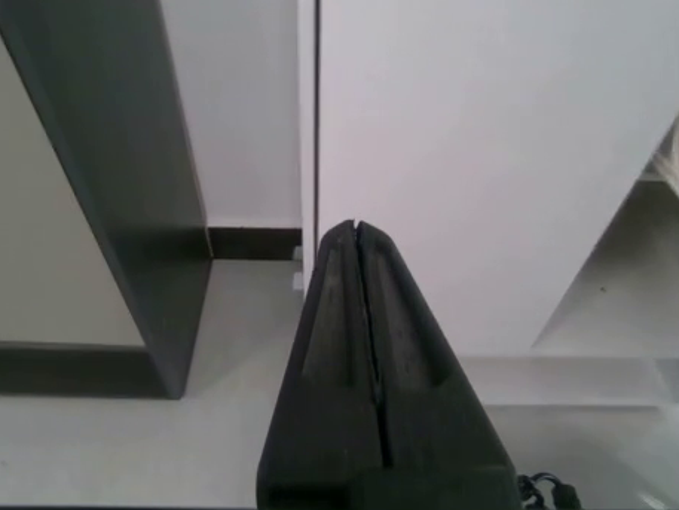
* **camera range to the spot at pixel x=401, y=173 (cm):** 34.9
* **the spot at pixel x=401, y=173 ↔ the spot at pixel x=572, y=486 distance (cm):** 49.2
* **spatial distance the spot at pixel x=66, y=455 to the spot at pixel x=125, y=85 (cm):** 45.4
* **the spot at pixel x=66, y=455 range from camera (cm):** 58.4
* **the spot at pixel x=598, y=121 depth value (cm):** 32.3
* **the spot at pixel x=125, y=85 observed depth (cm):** 42.7
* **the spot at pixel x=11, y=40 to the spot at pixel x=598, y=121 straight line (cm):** 36.5
